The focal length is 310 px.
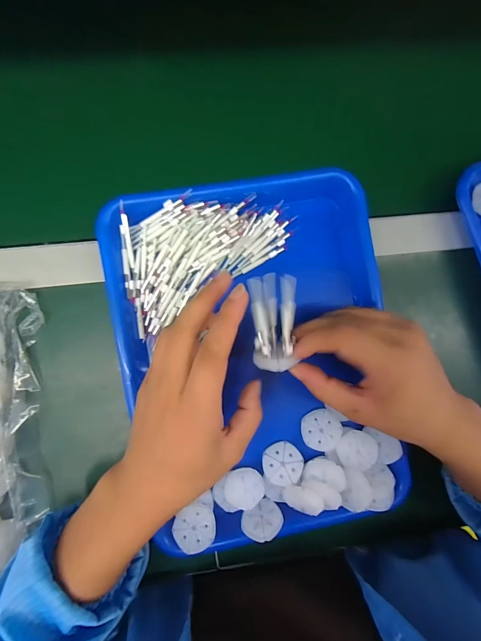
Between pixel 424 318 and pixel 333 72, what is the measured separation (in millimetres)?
642

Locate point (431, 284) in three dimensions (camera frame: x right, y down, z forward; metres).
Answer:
(0.205, -0.039, 0.320)

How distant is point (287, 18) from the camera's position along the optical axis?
62.5 centimetres

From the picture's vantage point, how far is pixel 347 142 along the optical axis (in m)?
0.703

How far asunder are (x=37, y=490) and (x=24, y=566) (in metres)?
0.089

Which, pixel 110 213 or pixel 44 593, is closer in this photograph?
pixel 44 593

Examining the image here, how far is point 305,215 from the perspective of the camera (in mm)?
300

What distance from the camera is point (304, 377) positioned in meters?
0.245

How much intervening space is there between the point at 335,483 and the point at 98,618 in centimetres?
20.7

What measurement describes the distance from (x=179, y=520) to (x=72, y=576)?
90mm

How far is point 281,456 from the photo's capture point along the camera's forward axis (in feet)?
0.973

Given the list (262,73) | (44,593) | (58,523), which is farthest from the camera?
(262,73)

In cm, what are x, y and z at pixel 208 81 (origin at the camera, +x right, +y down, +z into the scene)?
(-7.0, -52.7, 67.6)

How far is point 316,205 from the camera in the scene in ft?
0.975

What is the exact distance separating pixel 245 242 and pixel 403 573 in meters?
0.331

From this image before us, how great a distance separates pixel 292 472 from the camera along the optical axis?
0.951 feet

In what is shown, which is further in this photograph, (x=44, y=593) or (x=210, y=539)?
(x=210, y=539)

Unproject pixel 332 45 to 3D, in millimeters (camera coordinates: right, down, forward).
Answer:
(196, -584, 640)

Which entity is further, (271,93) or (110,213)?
(271,93)

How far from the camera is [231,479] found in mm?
291

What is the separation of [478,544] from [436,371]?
174 mm

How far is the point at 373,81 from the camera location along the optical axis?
64.1 centimetres

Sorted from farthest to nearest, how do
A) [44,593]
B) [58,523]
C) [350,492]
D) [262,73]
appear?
[262,73] → [350,492] → [58,523] → [44,593]
